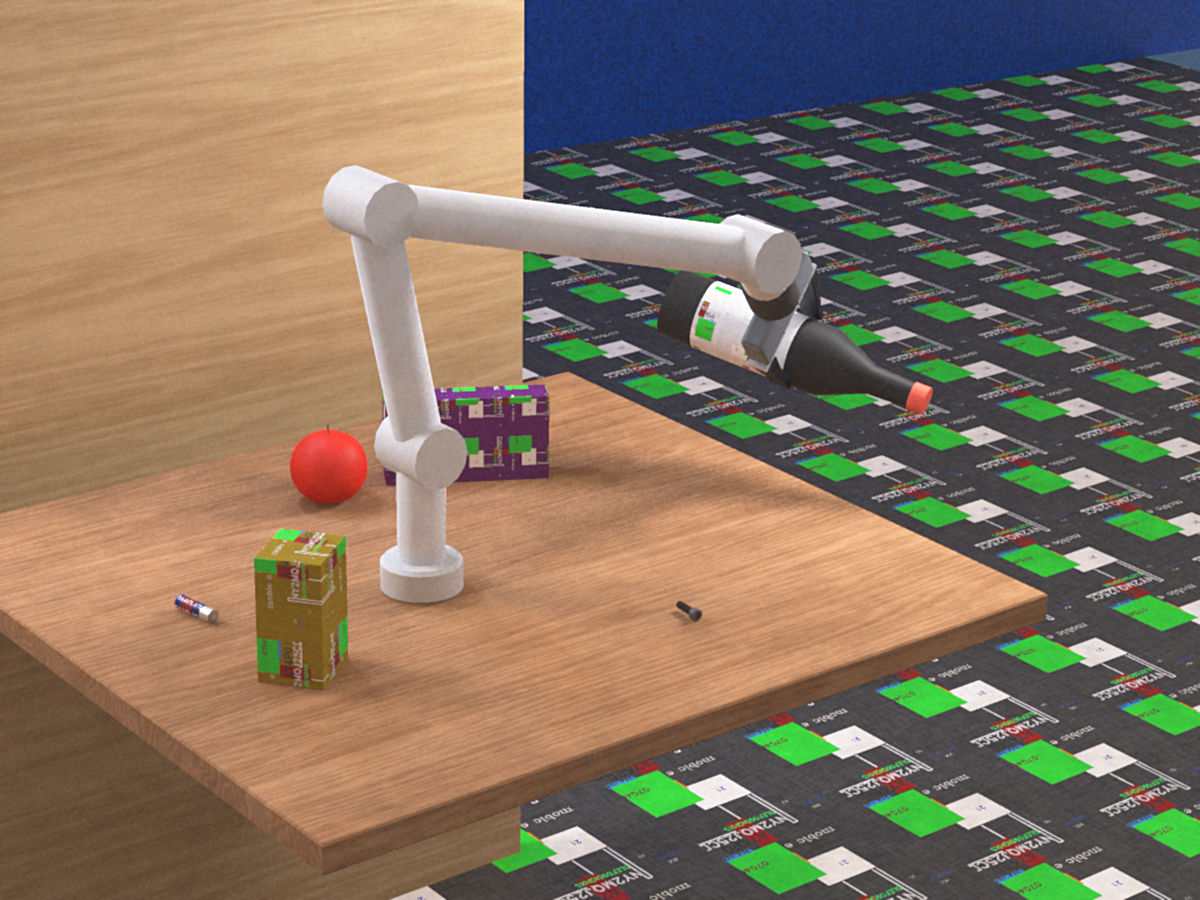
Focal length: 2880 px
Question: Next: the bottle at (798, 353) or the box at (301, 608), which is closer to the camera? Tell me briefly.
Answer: The box, by the look of it.

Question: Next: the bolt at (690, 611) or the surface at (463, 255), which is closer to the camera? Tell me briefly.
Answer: The bolt at (690, 611), by the look of it.

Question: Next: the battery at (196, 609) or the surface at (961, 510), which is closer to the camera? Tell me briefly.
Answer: The battery at (196, 609), by the look of it.

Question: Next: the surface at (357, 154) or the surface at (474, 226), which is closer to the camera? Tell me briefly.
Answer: The surface at (474, 226), by the look of it.

